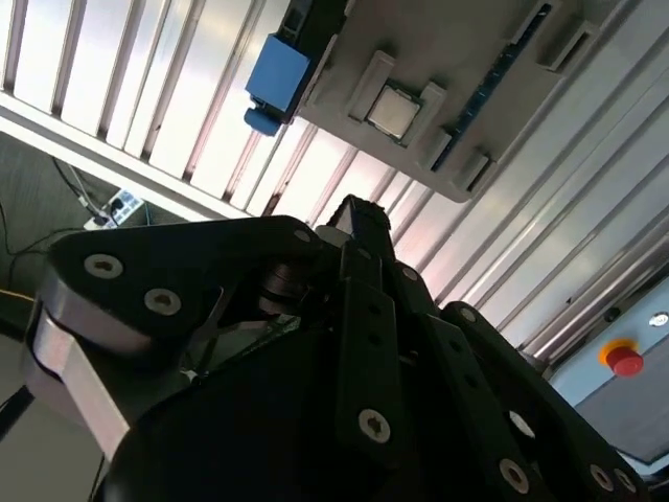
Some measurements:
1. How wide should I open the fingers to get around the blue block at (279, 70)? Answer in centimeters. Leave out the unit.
2.0
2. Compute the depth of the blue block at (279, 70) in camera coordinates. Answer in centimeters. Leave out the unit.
18.4
